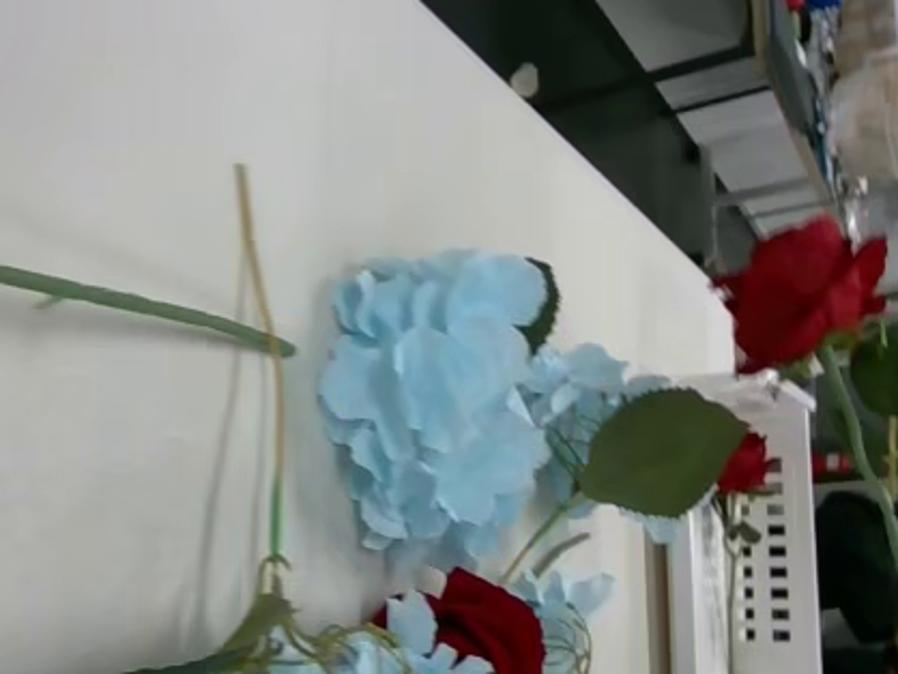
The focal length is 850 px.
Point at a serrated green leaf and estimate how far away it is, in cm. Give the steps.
Pixel: (667, 453)
Edges: (606, 421), (711, 485)
Apparent size = √((711 - 606)² + (485 - 421)²) = 123 px
Real size ≈ 8.0 cm
Distance = focal length × real size / apparent size = 850 × 8.0 / 123 = 55.3 cm
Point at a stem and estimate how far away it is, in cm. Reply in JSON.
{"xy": [254, 340], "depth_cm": 36.8}
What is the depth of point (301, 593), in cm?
38.9
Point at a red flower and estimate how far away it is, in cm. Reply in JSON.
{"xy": [469, 614], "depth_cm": 41.0}
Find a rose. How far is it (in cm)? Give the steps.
Pixel: (748, 477)
Edges: (736, 493), (763, 439)
Apparent size = √((763 - 736)² + (493 - 439)²) = 60 px
Real size ≈ 6.4 cm
Distance = focal length × real size / apparent size = 850 × 6.4 / 60 = 90.7 cm
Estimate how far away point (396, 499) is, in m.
0.404
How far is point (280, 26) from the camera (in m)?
0.401
